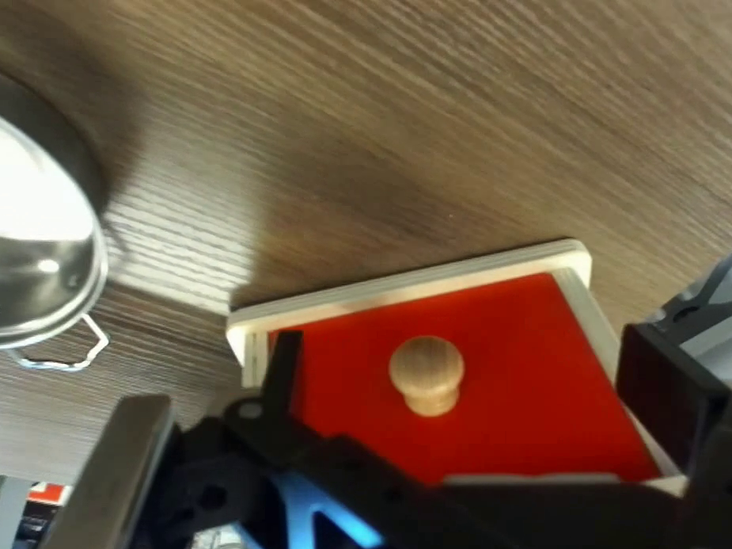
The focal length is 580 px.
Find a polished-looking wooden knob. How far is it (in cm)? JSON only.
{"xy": [425, 365], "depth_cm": 18.0}
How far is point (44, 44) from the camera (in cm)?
16.7
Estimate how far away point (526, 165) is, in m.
0.208
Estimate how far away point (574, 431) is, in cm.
17.8
